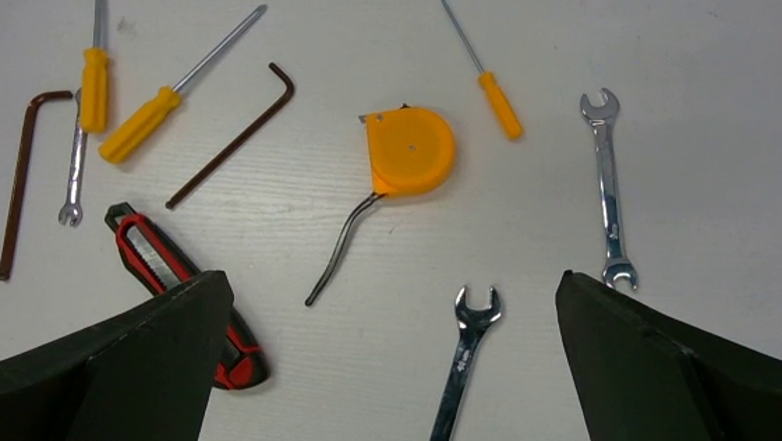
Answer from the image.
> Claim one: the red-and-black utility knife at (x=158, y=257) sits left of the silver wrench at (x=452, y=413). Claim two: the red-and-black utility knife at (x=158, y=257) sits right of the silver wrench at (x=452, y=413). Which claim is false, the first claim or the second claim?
the second claim
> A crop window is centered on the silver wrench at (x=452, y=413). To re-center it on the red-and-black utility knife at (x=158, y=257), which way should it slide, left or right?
left
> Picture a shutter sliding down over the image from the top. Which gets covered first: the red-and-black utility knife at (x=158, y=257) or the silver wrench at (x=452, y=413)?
the red-and-black utility knife
